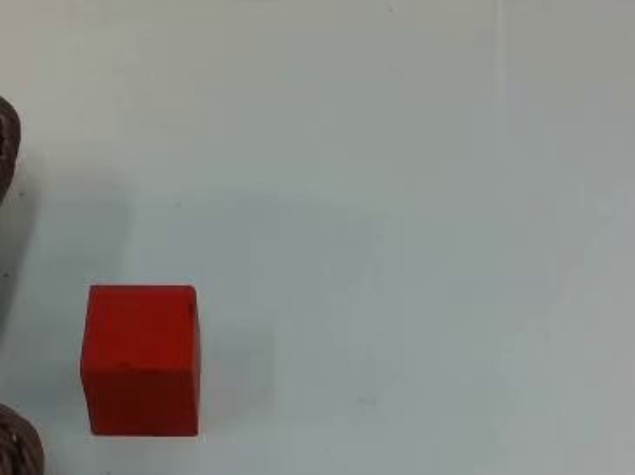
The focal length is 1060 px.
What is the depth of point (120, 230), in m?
0.572
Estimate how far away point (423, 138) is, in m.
0.624
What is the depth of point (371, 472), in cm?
46.9
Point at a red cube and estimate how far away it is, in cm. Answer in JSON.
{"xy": [140, 355], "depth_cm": 44.8}
